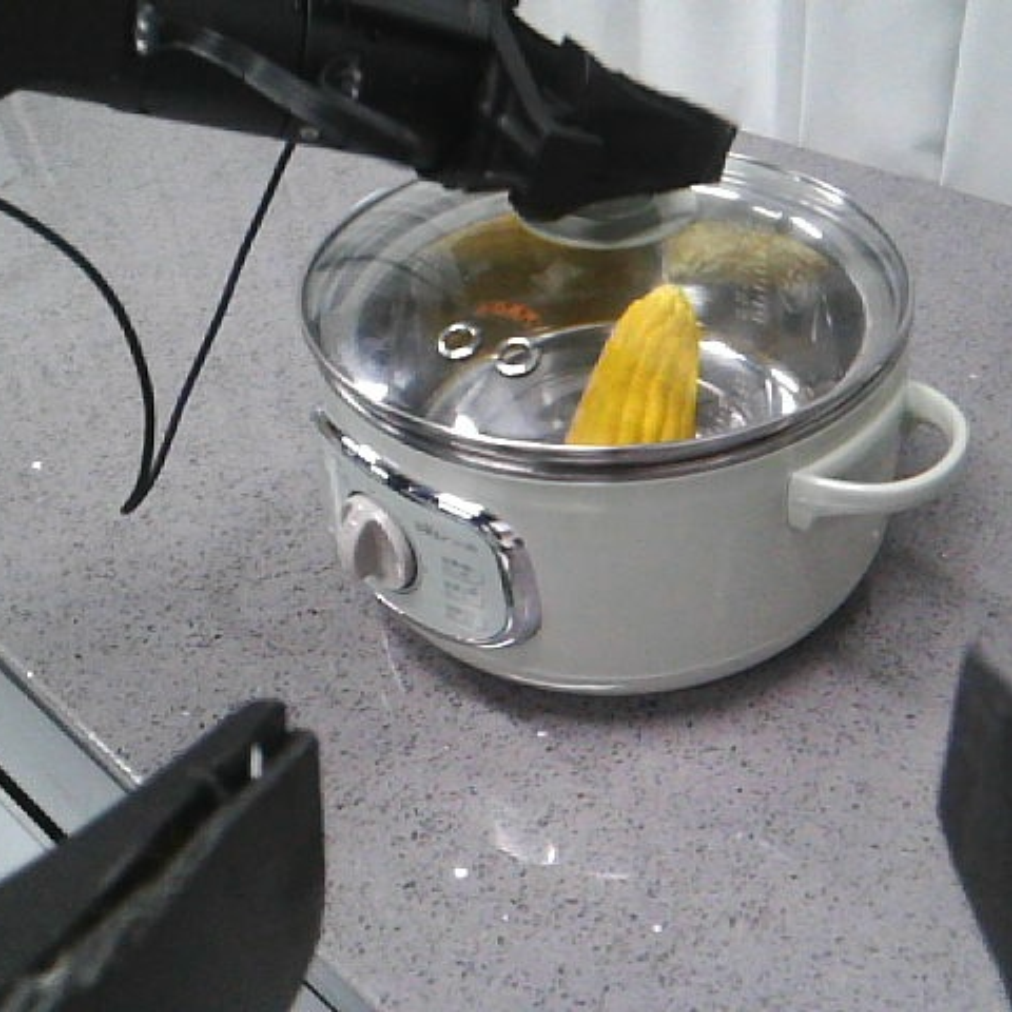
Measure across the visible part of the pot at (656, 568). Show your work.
Real span ~ 22.7 cm
Edge pixels: (327, 455), (949, 402)
Apparent span = sqrt((949 - 327)**2 + (455 - 402)**2) = 624 px
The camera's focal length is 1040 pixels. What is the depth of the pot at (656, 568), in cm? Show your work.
Depth = focal length * real span / apparent span = 1040 * 22.7 / 624 = 37.8 cm
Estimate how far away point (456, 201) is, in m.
0.481
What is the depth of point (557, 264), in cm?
50.4
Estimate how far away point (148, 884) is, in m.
0.080
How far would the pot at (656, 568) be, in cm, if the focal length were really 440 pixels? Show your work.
Depth = focal length * real span / apparent span = 440 * 22.7 / 624 = 16.0 cm
